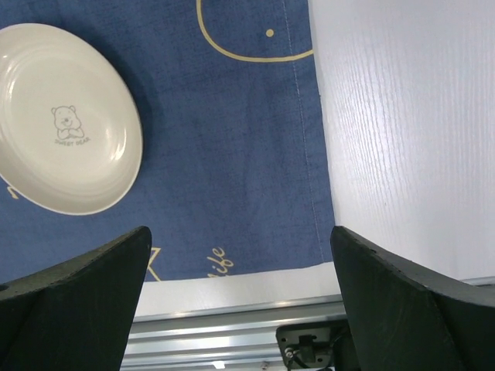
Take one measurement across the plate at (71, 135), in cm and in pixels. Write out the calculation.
Physical size ≈ 19.5 cm
Edge pixels: (71, 34), (71, 214)
Size in the image = 214 - 34 = 180 px
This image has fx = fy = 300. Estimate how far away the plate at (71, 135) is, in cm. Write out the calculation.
Depth = focal length * physical size / size in the image = 300 * 19.5 / 180 = 32.5 cm
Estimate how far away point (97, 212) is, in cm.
35.0
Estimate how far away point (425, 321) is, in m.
0.072
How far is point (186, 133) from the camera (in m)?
0.322
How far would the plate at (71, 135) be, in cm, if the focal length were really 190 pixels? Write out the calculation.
Depth = focal length * physical size / size in the image = 190 * 19.5 / 180 = 20.6 cm
